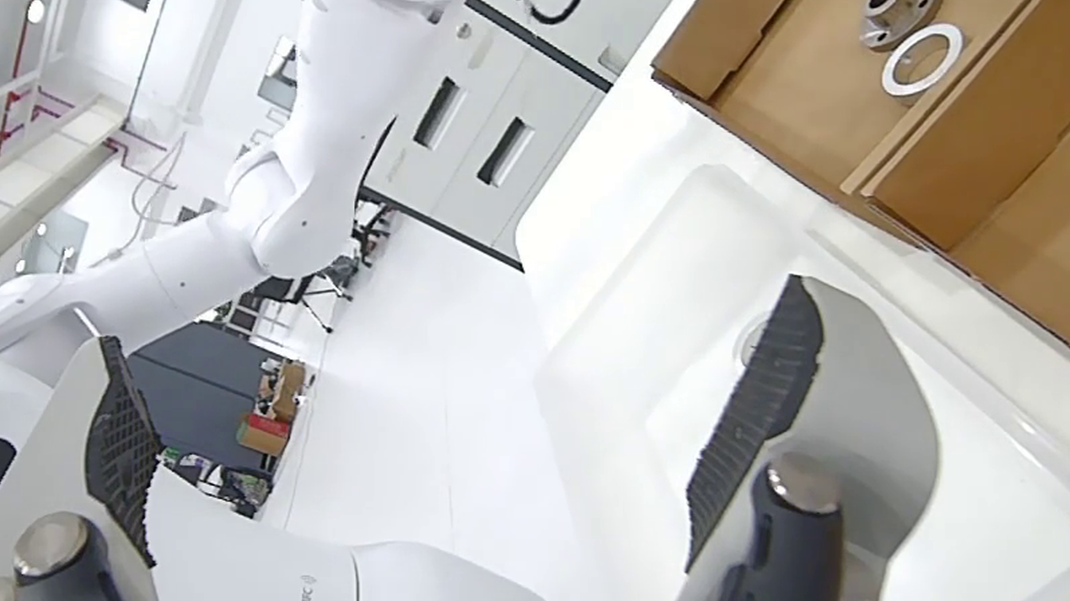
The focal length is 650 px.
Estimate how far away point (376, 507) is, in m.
3.301
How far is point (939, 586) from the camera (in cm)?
26.9
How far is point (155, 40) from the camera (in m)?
5.929
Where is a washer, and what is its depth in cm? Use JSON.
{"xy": [932, 31], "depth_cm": 37.8}
